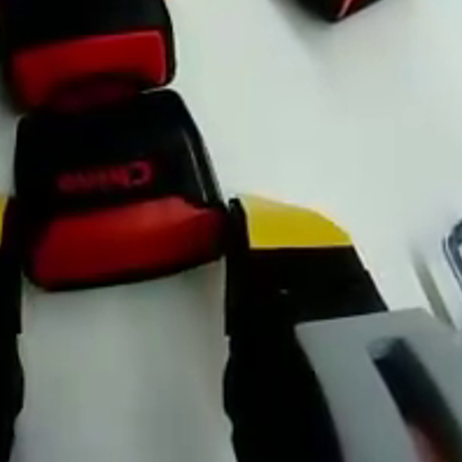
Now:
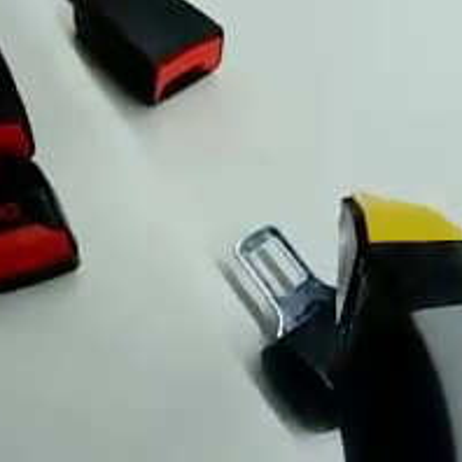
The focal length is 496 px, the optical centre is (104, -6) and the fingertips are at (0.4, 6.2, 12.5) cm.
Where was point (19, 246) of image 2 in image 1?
[148, 229]
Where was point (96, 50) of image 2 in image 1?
out of view
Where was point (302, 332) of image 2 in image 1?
out of view
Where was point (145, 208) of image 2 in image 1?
[326, 168]
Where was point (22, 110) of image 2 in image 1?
[163, 15]
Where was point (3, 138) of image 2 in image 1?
[132, 52]
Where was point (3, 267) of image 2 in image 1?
[122, 258]
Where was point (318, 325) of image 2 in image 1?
out of view
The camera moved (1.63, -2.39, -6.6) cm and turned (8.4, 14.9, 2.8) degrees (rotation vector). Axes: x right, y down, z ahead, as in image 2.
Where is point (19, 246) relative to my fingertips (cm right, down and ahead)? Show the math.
Match in image 1: (148, 229)
Lens distortion: too large to triangulate
Depth by eye: about 16.1 cm
Right of the camera: about -3.0 cm
Down from the camera: about 9.1 cm
Offset = (right, down, depth) - fingertips = (-3.0, 9.1, 16.1) - (0.4, 6.2, 12.5) = (-3.4, 2.9, 3.6) cm
Would the fingertips close on that exact spot? no
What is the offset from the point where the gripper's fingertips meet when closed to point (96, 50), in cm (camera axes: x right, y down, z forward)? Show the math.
Match in image 1: out of view, so can't triangulate
Depth by eye: about 27.1 cm
Right of the camera = (x - centre x) * depth / focal length = (96 - 104) * 27.1 / 496 = -0.4 cm
Down from the camera = (y - centre y) * depth / focal length = (50 - (-6)) * 27.1 / 496 = 3.1 cm
Offset = (right, down, depth) - fingertips = (-0.4, 3.1, 27.1) - (0.4, 6.2, 12.5) = (-0.8, -3.1, 14.6) cm
Would the fingertips close on that exact spot? no
